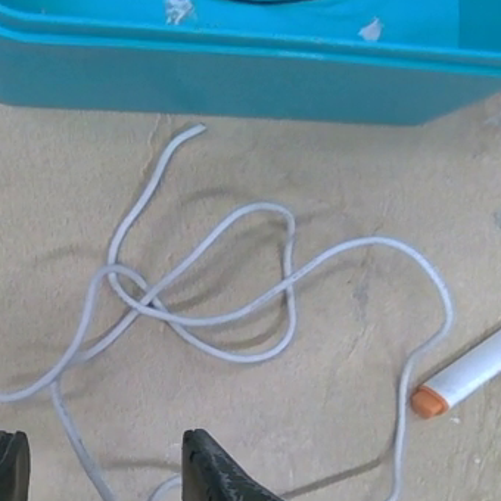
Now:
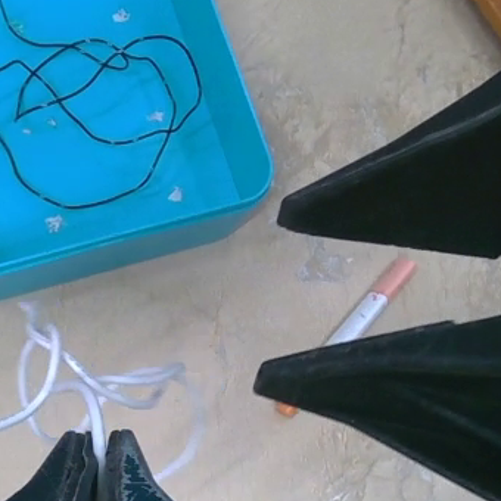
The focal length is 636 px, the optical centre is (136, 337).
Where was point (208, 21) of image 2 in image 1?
out of view
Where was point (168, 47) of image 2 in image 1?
out of view
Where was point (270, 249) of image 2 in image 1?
[472, 165]
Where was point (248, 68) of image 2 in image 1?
out of view
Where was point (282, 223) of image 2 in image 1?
moved
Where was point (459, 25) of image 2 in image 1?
out of view
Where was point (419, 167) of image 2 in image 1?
moved
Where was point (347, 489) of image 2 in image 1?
out of view
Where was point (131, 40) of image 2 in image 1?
out of view
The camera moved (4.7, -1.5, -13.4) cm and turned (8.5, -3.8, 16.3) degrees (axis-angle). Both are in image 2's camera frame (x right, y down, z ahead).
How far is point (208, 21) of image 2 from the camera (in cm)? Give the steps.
In image 1: out of view, so can't triangulate
Depth ≈ 34.2 cm
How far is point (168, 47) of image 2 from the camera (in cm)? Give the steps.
In image 1: out of view, so can't triangulate
Depth ≈ 38.5 cm
